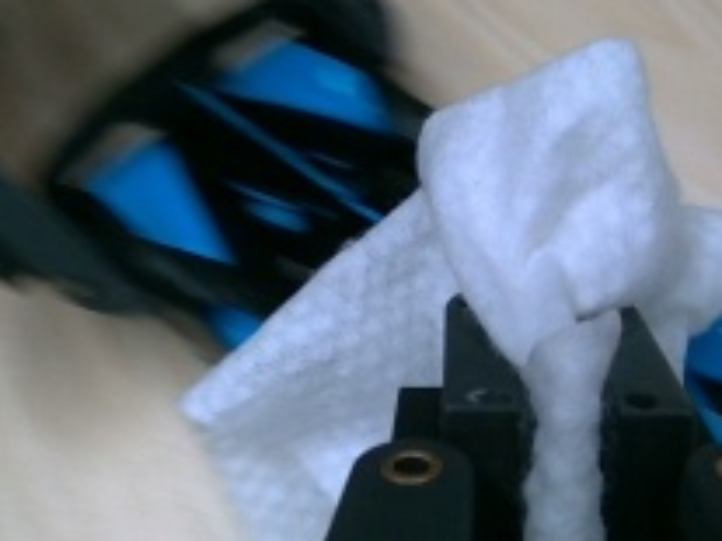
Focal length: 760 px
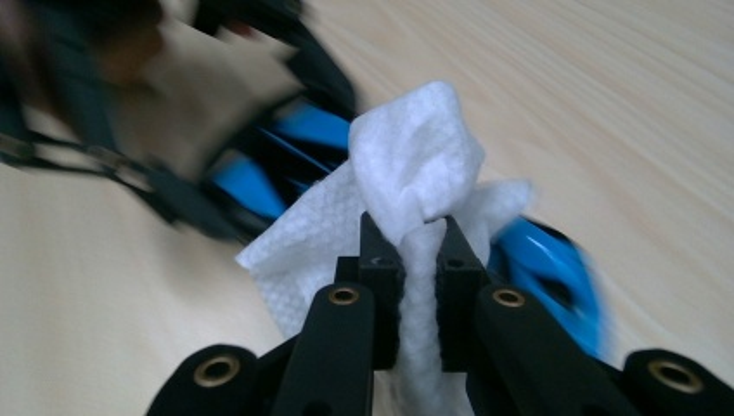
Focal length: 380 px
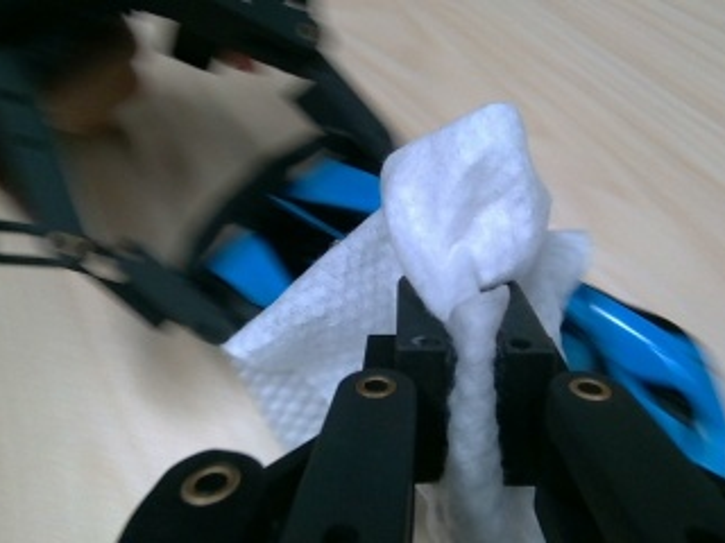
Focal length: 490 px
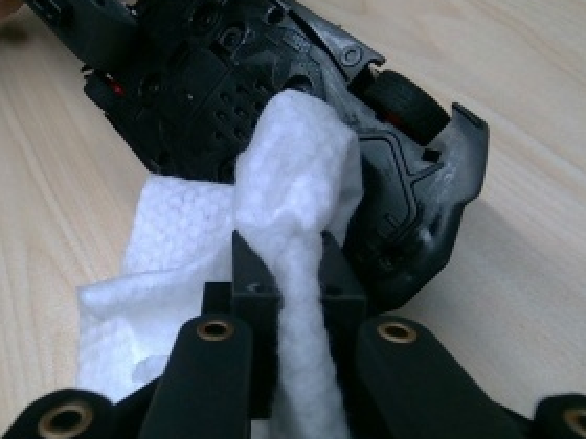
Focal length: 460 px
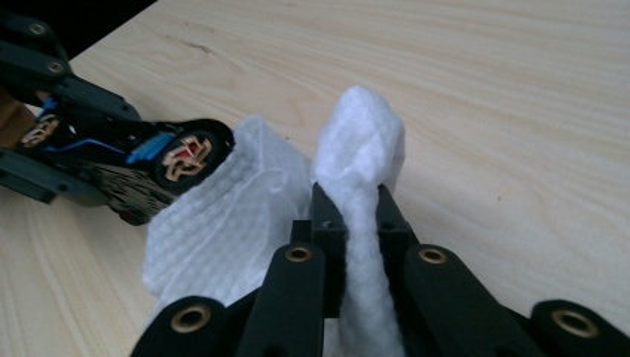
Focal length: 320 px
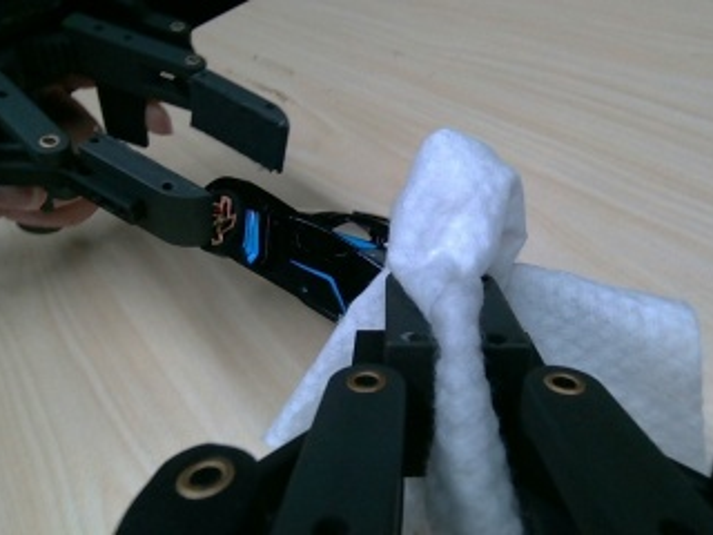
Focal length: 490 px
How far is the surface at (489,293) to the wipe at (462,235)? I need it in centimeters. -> 1.5
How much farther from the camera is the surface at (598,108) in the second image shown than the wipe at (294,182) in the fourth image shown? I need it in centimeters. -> 9.9
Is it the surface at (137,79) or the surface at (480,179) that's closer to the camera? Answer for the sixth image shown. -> surface at (480,179)
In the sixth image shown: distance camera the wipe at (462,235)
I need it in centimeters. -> 10.1
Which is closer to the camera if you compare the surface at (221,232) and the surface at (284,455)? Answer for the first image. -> surface at (284,455)
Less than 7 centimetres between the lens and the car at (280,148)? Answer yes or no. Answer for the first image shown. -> no
